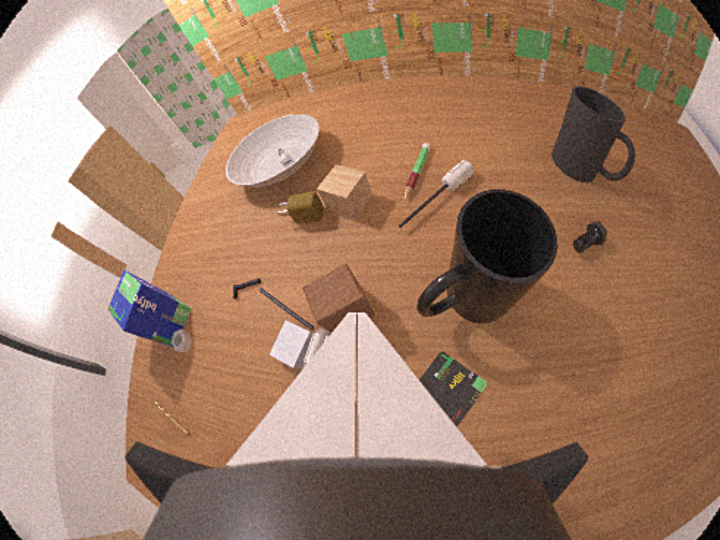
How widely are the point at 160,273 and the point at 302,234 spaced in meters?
0.272

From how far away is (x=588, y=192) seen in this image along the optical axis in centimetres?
24.9

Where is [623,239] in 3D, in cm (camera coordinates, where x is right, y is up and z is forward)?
(32.5, 3.9, 21.3)

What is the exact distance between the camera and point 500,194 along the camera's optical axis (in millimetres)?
164

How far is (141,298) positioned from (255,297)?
14.4 centimetres

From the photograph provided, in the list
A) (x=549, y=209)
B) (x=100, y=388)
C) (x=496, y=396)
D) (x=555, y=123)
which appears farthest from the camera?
(x=100, y=388)

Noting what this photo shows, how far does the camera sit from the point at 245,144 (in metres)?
0.385

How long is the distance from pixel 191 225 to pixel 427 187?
37.5 centimetres

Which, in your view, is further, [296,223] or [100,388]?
[100,388]

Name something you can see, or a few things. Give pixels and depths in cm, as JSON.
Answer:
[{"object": "screwdriver", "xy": [449, 182], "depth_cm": 27.9}, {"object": "plug", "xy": [304, 207], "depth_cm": 29.0}, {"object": "block", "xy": [336, 298], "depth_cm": 21.2}, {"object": "mug", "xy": [497, 245], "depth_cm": 22.0}, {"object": "card", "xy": [452, 386], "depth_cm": 20.9}]

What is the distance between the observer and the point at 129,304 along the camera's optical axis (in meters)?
0.228

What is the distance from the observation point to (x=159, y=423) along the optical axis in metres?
0.251

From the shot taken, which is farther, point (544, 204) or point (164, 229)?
point (164, 229)

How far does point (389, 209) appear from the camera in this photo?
302 mm

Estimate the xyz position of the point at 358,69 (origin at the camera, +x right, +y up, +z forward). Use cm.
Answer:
(-0.3, 43.0, 46.3)

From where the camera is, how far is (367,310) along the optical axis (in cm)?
23.3

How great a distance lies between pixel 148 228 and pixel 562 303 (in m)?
2.092

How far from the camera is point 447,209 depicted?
0.285 m
